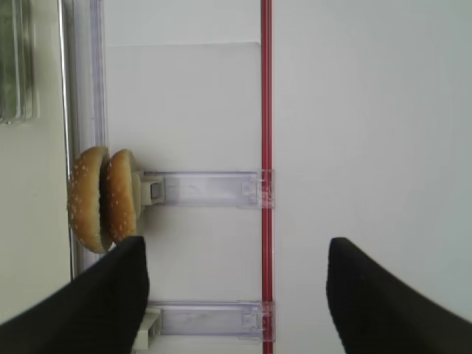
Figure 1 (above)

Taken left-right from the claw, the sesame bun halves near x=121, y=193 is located 8.8 centimetres to the left.
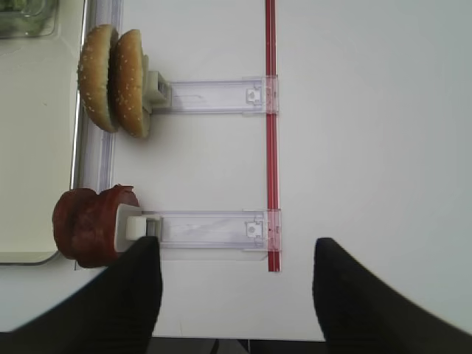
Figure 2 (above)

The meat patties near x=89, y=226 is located 20.5 centimetres from the end effector's fingertips.
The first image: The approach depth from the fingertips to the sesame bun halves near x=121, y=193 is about 15.0 centimetres.
